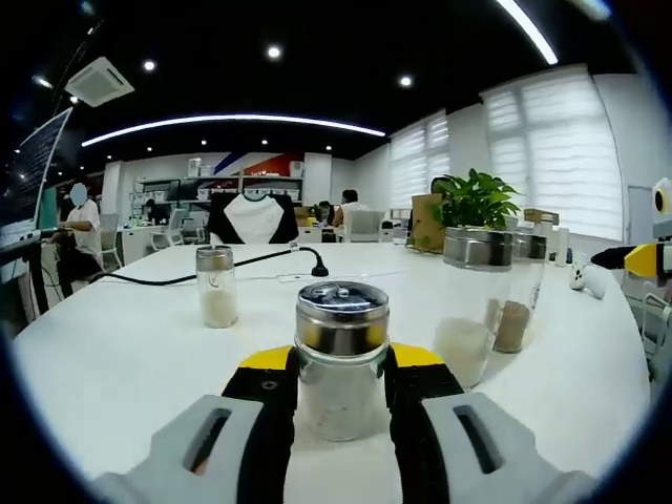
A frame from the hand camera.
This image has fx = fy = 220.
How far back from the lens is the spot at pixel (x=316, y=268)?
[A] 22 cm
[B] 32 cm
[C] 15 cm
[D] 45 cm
[D]
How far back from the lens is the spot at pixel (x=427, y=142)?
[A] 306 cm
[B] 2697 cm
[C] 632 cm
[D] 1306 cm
[A]
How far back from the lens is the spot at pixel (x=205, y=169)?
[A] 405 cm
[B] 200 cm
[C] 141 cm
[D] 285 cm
[A]
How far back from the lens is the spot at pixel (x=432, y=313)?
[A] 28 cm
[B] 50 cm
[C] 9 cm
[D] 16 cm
[A]
